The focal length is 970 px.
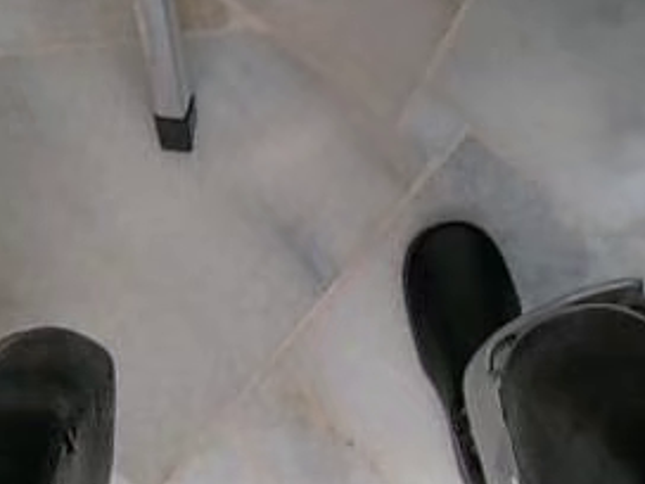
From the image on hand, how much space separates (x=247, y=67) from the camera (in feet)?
2.088

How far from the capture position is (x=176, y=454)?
25.64 inches

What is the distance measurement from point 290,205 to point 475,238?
121mm

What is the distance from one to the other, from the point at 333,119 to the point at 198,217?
0.109m

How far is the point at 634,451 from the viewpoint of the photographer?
3.01 inches

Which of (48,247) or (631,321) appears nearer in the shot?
(631,321)

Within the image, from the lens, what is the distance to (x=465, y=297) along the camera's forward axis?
614 mm

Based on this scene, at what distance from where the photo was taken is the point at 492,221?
24.96 inches

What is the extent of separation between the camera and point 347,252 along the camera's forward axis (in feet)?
2.096

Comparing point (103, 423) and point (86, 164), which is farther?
point (86, 164)

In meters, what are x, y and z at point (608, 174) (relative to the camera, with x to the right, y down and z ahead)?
(0.180, -0.042, 0.630)

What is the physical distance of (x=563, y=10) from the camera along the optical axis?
62.7 centimetres

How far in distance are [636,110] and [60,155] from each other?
0.374m

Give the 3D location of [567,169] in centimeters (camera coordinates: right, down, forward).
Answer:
(15.6, -4.5, 63.1)

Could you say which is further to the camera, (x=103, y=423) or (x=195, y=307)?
(x=195, y=307)

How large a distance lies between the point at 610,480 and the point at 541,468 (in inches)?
0.57

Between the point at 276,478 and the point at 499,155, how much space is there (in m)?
0.258

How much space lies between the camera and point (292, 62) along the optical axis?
0.635m

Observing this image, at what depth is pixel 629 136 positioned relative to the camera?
0.628 meters

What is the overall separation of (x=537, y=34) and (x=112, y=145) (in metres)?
0.282

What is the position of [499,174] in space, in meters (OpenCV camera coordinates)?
(0.113, -0.043, 0.633)
